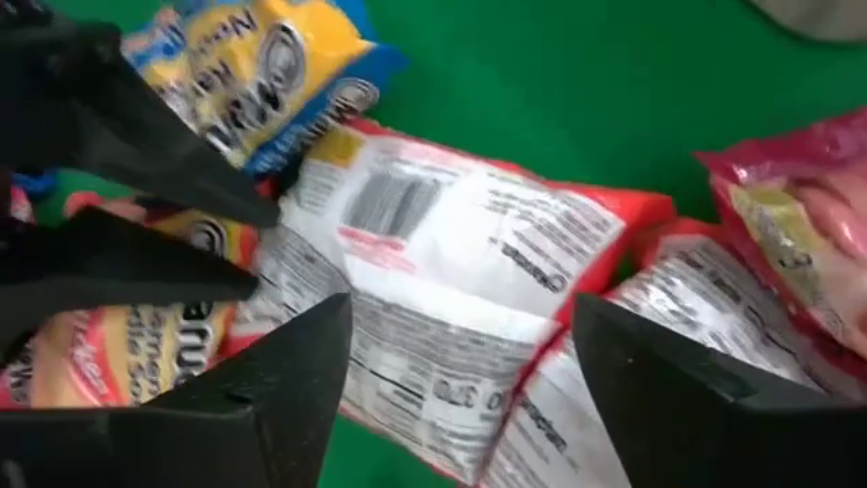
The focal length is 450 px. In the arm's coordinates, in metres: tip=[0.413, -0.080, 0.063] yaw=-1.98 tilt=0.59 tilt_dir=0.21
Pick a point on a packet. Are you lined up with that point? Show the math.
Packet: at (462, 244)
Going straight down, the gripper lands at: (492, 314)
Offset right in the image ≈ -0.009 m
Offset up in the image ≈ 0.020 m
Image right, in the arm's axes = (cos(yaw), sin(yaw)) = (cos(-1.98), sin(-1.98)) = (-0.398, -0.917)
Image up, in the arm's axes = (-sin(yaw), cos(yaw)) = (0.917, -0.398)
Move = offset right · image right + offset up · image up = -0.009 · (-0.398, -0.917) + 0.020 · (0.917, -0.398) = (0.022, 0.000) m
Target = tip + move = (0.413, -0.080) + (0.022, 0.000) = (0.435, -0.080) m
Distance to move = √(0.022² + 0.000²) = 0.022 m
Lined up (within 0.02 m)? 0.022 ≥ 0.02, so no
